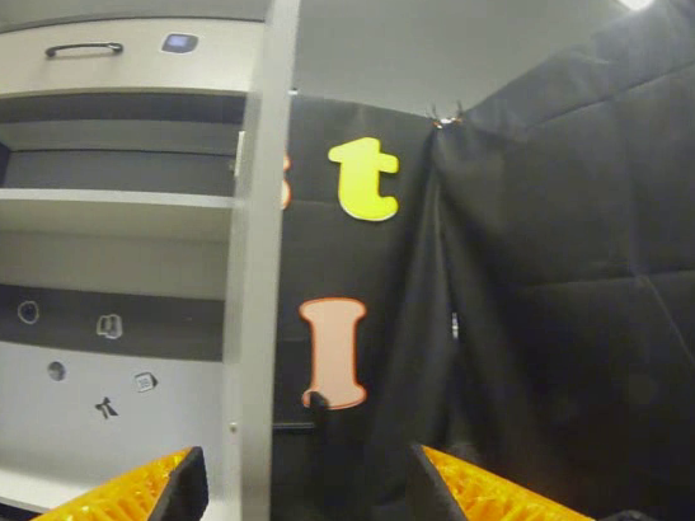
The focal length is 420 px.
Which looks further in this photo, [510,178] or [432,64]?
[432,64]

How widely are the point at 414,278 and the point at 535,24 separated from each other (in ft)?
3.322

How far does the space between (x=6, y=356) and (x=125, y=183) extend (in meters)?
0.396

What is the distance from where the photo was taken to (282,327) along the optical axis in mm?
886

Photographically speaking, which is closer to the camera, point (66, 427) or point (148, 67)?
point (148, 67)

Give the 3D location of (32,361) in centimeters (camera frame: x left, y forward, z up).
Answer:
(50.8, 49.7, -18.1)

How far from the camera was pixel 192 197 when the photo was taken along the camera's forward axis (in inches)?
15.46

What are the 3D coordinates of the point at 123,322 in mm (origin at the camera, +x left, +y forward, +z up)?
(353, 569, -108)

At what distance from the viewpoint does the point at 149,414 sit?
557mm

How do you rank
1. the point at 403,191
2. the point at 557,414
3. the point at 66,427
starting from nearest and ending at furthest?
the point at 66,427 → the point at 557,414 → the point at 403,191

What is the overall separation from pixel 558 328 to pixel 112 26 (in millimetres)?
924

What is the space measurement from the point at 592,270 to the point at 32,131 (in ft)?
3.161

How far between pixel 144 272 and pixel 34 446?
1.321 ft

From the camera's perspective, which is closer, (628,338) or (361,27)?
(628,338)

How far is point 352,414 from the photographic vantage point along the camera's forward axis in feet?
2.986

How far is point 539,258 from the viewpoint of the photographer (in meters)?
0.745

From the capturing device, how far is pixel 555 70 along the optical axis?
0.752 m

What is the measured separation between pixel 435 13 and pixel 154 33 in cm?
93.6

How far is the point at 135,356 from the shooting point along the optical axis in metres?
0.567

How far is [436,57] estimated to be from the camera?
116.8 cm

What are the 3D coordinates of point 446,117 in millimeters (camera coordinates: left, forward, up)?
(-337, 1258, 539)

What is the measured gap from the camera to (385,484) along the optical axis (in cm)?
86.9

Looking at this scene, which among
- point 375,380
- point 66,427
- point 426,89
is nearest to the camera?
point 66,427
